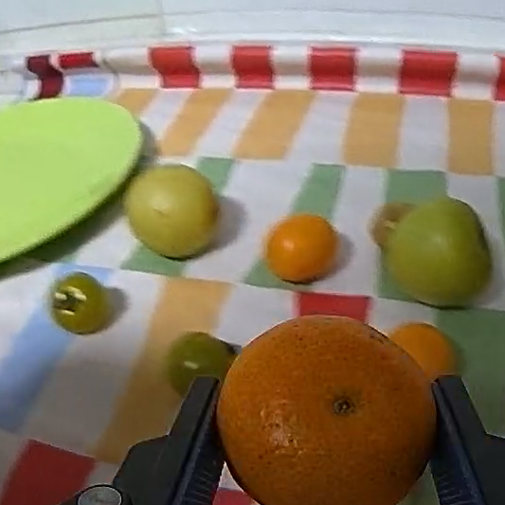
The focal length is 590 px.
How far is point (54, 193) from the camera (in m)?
0.35
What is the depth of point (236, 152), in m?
0.39
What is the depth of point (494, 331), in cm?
26.0
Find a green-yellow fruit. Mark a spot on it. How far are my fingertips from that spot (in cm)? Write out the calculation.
Where the fingertips would meet: at (330, 395), depth ≈ 12.9 cm
Green-yellow fruit: at (436, 250), depth ≈ 25.1 cm
Ahead = object depth - fingertip depth = 25.1 - 12.9 = 12.2 cm
Right of the fingertips ≈ 4.7 cm
Down from the fingertips ≈ -2.9 cm
Distance = sqrt(ahead^2 + right^2 + down^2) = sqrt(12.2^2 + 4.7^2 + (-2.9)^2) = 13.4 cm
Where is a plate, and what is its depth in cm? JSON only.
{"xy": [14, 177], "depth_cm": 37.5}
